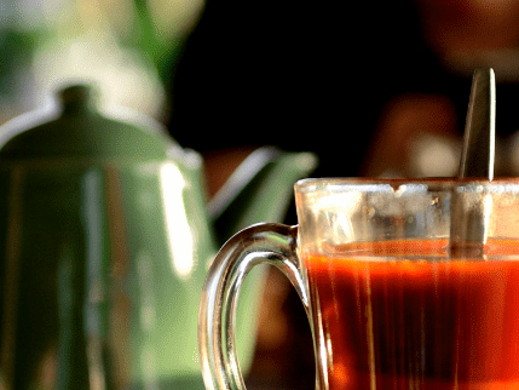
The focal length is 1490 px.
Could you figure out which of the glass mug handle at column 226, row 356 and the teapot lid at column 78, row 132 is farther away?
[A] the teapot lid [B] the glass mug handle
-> A
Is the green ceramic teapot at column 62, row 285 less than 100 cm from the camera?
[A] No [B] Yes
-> B
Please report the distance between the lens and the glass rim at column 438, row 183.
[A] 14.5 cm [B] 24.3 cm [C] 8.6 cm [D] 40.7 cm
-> D
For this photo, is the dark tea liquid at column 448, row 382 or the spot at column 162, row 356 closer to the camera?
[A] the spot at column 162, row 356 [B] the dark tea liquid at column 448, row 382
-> B
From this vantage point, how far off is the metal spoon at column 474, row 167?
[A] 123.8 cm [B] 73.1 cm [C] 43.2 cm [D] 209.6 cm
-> C
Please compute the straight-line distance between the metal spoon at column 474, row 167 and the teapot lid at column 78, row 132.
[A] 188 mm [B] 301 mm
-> A
